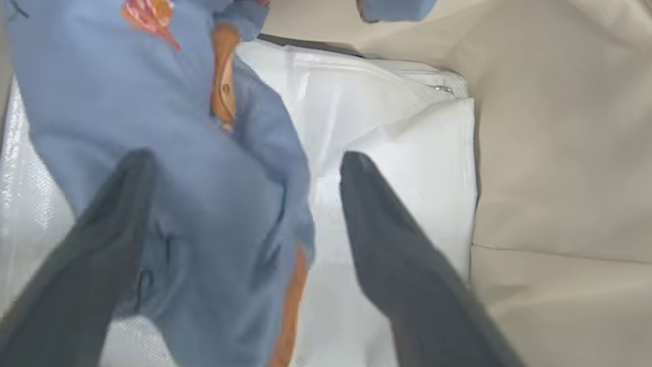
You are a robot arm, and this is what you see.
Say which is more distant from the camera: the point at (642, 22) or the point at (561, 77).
The point at (561, 77).
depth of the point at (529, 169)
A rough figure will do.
242 mm.
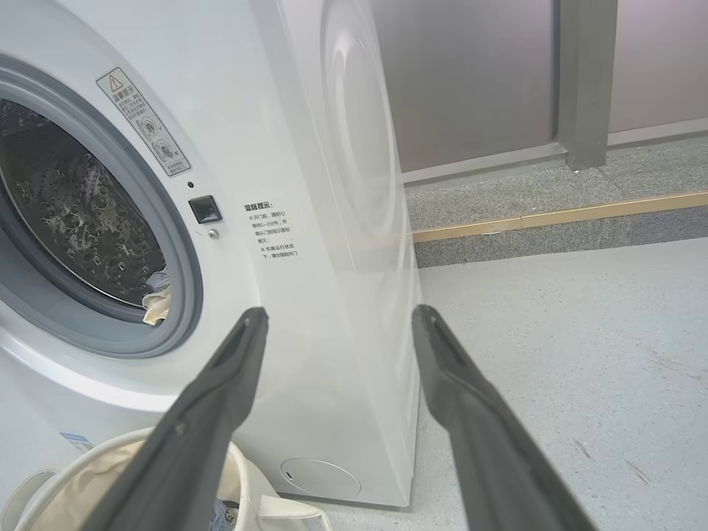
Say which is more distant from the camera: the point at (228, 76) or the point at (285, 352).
The point at (285, 352).
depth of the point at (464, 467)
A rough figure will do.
73 mm.
